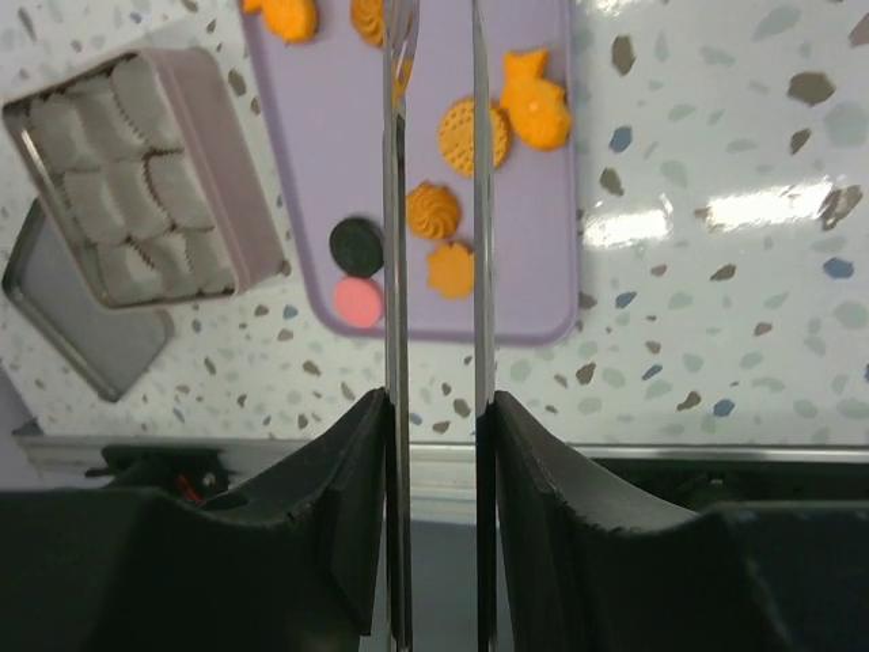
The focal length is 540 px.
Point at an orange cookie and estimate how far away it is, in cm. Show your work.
Location: (451, 264)
Edges: (450, 243), (450, 298)
Span in pixels = 298 - 243 = 55 px
Actual span ≈ 4.0 cm
Depth = focal length × actual span / span in pixels = 540 × 4.0 / 55 = 39.3 cm
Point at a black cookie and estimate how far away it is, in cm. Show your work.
Location: (357, 238)
Edges: (353, 216), (358, 276)
Span in pixels = √((358 - 353)² + (276 - 216)²) = 60 px
Actual span ≈ 4.5 cm
Depth = focal length × actual span / span in pixels = 540 × 4.5 / 60 = 40.5 cm
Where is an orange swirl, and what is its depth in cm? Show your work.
Location: (432, 207)
Edges: (429, 238), (437, 187)
Span in pixels = √((437 - 429)² + (238 - 187)²) = 52 px
Actual span ≈ 3.5 cm
Depth = focal length × actual span / span in pixels = 540 × 3.5 / 52 = 36.3 cm
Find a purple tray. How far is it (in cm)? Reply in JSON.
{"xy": [321, 91], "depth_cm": 37.1}
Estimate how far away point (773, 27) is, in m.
0.27
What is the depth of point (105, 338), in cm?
59.0
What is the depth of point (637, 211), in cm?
33.5
